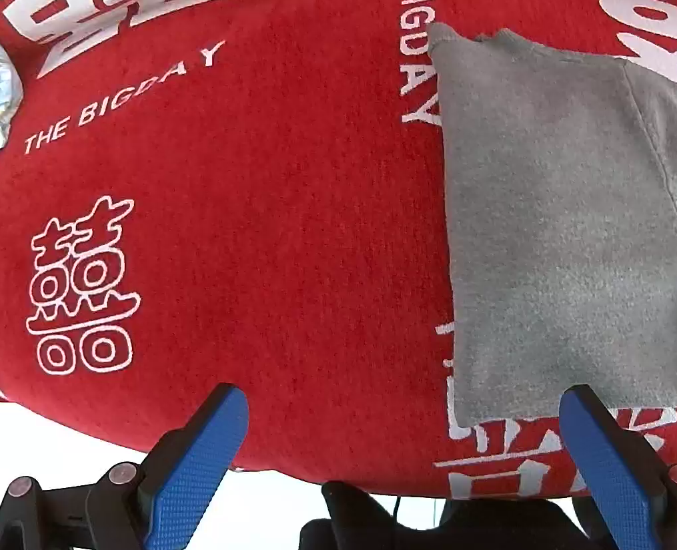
distance from camera to pixel (x=151, y=155): 0.361 meters.
pixel (x=667, y=151) depth: 0.214 meters.
pixel (x=534, y=536) z distance from camera: 0.261 meters.
true distance pixel (x=373, y=330) to pixel (x=151, y=155): 0.268 meters.
pixel (x=495, y=54) camera range: 0.266 meters.
sensor-to-pixel (x=295, y=436) distance: 0.330 meters.
